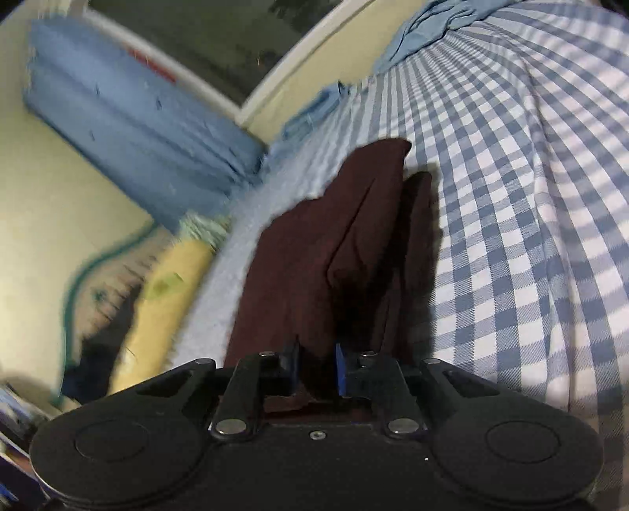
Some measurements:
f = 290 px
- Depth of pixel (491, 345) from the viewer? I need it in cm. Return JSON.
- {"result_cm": 14.4}
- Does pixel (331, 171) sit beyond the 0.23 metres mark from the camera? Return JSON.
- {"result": true}
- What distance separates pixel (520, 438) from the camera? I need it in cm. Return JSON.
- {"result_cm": 4.3}
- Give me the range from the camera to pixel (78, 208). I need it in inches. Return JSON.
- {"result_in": 52.3}
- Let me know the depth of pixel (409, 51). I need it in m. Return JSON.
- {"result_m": 0.677}
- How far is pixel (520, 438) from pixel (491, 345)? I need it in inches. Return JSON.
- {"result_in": 4.6}
